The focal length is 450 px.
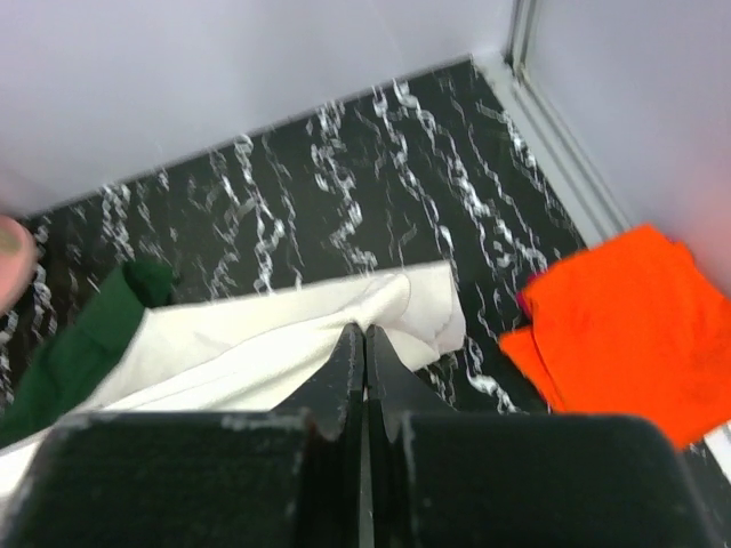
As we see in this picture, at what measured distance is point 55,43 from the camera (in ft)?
1.636

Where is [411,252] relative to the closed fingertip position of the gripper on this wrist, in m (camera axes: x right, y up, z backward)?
(0.054, 0.052, -0.417)

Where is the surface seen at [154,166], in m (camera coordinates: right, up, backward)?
(-0.336, 0.176, -0.693)

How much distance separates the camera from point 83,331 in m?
0.565

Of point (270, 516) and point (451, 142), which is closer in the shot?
point (270, 516)

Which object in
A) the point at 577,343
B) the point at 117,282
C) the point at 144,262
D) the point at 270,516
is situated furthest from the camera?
the point at 144,262

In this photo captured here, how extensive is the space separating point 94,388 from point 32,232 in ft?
1.012

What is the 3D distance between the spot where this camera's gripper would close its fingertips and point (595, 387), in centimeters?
36.1

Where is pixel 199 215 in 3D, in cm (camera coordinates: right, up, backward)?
(-24.6, 9.2, -64.4)

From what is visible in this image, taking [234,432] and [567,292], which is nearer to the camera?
[234,432]

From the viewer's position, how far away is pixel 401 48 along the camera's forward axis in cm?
64.2

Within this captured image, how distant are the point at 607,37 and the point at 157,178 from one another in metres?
0.633

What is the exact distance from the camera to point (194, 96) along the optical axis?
0.610 m

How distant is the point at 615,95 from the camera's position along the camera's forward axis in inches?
20.11

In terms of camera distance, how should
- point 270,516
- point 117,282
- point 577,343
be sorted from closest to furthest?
point 270,516 → point 577,343 → point 117,282

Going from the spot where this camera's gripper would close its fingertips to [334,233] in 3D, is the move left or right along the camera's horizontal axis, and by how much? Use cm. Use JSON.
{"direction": "left", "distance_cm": 4.6}

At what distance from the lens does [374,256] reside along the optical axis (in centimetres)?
57.2

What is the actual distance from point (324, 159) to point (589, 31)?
14.40 inches

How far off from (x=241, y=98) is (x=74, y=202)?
317mm

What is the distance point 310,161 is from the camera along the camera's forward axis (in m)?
0.649

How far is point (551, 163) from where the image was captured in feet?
1.924

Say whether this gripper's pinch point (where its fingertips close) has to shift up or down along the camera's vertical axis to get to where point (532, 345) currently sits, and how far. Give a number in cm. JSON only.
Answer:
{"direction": "down", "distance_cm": 4.9}

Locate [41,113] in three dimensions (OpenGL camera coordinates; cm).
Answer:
(-41.9, 21.1, -56.4)

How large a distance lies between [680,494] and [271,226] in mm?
612

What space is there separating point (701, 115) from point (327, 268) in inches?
16.56

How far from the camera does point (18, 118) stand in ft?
1.842

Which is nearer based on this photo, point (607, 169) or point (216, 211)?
point (607, 169)
